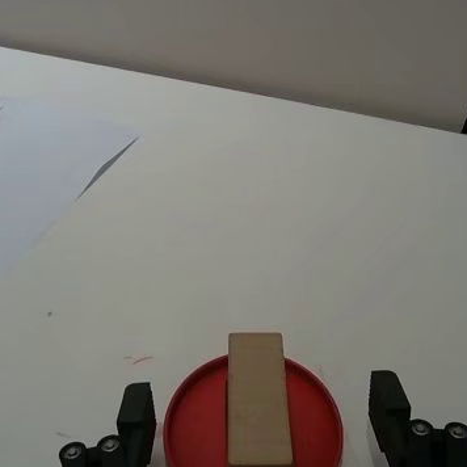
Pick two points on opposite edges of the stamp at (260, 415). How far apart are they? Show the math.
Physical size ≈ 1.8 cm
Edges: (228, 416), (287, 415)
Apparent size = √((287 − 228)² + (416 − 415)²) = 59 px
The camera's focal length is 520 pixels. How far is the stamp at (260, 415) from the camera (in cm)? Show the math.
Distance = focal length × physical size ÷ apparent size = 520 × 1.8 ÷ 59 = 15.9 cm
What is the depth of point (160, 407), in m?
0.200
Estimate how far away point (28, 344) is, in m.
0.219
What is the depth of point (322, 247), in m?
0.267
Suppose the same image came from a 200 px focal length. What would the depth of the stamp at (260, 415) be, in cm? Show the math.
Distance = focal length × physical size ÷ apparent size = 200 × 1.8 ÷ 59 = 6.1 cm
